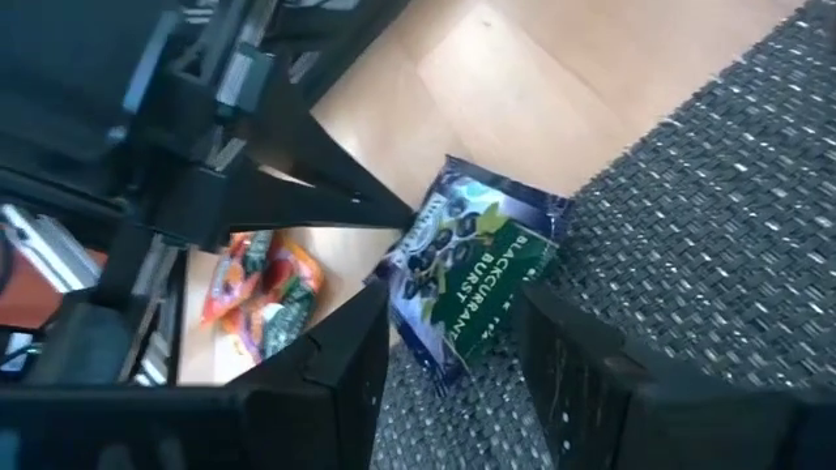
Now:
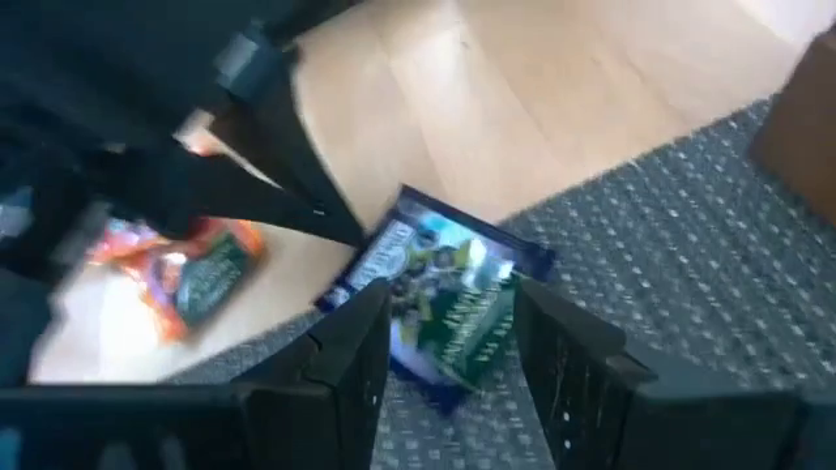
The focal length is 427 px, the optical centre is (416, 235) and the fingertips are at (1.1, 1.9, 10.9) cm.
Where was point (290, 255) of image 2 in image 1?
[348, 285]
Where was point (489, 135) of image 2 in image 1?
[523, 105]
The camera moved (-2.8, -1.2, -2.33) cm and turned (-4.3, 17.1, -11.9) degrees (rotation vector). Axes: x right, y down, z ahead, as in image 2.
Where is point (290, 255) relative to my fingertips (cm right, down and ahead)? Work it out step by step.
Same point in image 1: (348, 285)
Lens distortion: small
Without the rotation = (348, 285) rotated by (4.3, -17.1, 11.9) degrees = (201, 225)
Parallax in x = 201 - 290 = -89 px
Pixels from centre = 201 - 416 = -215 px
Depth = (focal length · move right - pixels from centre · move ahead) / parallax = (427 · (-2.8) - (-215) · (-2.33)) / (-89) = (-1195.6 - 500.95) / (-89) = -1696.55 / (-89) = 19.1 cm
Right of the camera = (x - centre x) · depth / focal length = (290 - 416) · 19.1 / 427 = -5.6 cm
Down from the camera = (y - centre y) · depth / focal length = (255 - 235) · 19.1 / 427 = 0.9 cm
Offset = (right, down, depth) - fingertips = (-5.6, 0.9, 19.1) - (1.1, 1.9, 10.9) = (-6.7, -1.0, 8.2) cm
Between the fingers? no
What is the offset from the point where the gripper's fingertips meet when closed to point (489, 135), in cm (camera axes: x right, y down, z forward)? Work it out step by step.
Same point in image 1: (523, 105)
Lens distortion: small
Without the rotation = (523, 105) rotated by (4.3, -17.1, 11.9) degrees = (422, 87)
Parallax in x = 422 - 489 = -67 px
Pixels from centre = 422 - 416 = 6 px
Depth = (focal length · move right - pixels from centre · move ahead) / parallax = (427 · (-2.8) - 6 · (-2.33)) / (-67) = (-1195.6 - (-13.98)) / (-67) = -1181.62 / (-67) = 17.6 cm
Right of the camera = (x - centre x) · depth / focal length = (489 - 416) · 17.6 / 427 = 3.0 cm
Down from the camera = (y - centre y) · depth / focal length = (135 - 235) · 17.6 / 427 = -4.1 cm
Offset = (right, down, depth) - fingertips = (3.0, -4.1, 17.6) - (1.1, 1.9, 10.9) = (1.9, -6.0, 6.7) cm
Between the fingers? no
